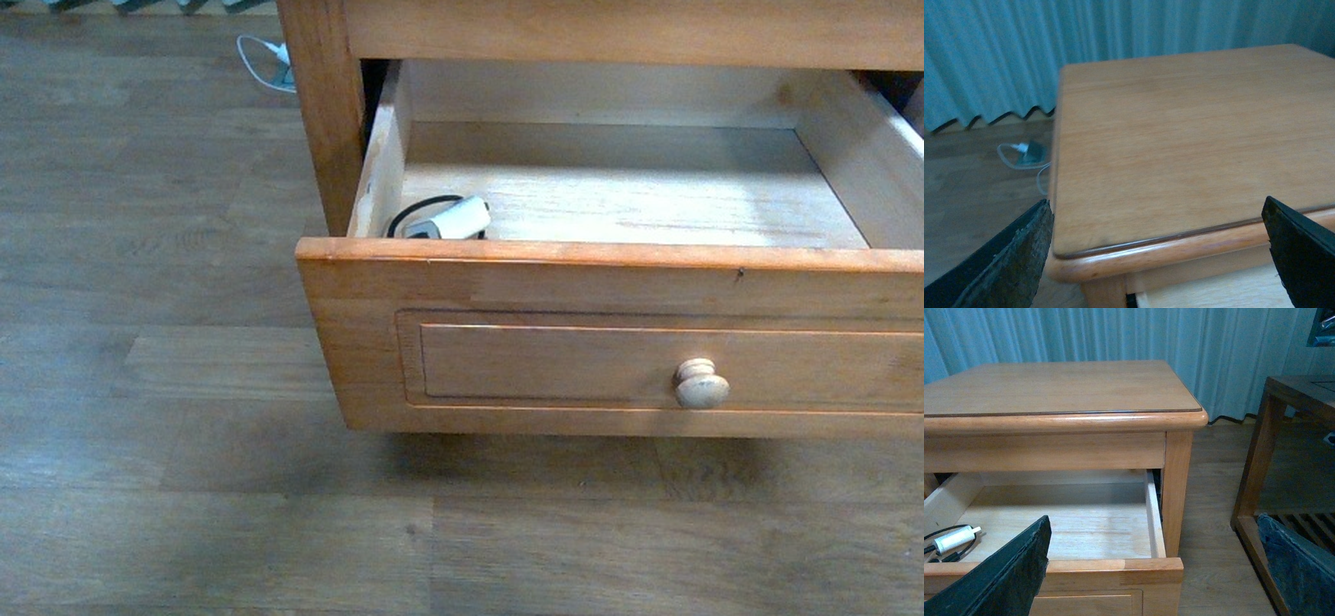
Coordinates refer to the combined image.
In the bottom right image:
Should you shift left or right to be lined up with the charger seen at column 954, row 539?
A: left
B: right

A

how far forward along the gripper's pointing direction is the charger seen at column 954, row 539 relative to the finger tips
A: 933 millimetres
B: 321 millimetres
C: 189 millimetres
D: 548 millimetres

C

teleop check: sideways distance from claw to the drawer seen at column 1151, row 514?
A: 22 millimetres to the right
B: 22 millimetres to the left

A

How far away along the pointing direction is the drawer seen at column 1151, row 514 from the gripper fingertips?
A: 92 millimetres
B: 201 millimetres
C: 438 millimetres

B

